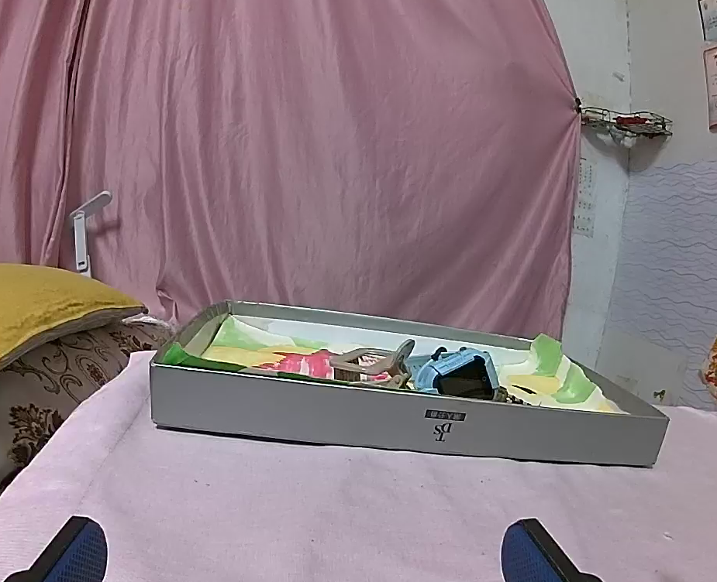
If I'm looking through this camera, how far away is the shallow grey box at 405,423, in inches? 10.0in
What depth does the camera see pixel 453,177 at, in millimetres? 1408mm
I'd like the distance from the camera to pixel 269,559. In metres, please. 0.153m
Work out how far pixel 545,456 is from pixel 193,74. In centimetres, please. 142.1cm
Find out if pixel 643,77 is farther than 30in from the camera yes
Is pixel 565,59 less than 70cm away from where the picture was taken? no
